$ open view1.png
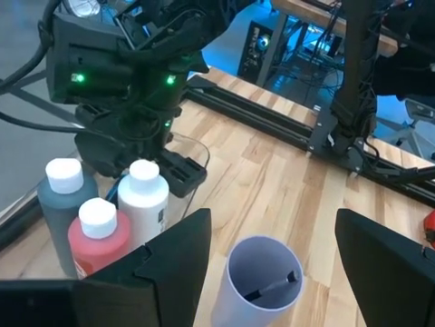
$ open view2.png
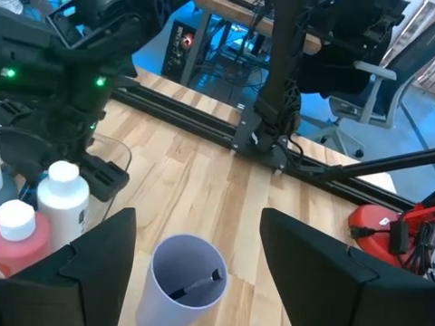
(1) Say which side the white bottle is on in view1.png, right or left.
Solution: left
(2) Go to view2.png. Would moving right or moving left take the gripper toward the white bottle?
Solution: left
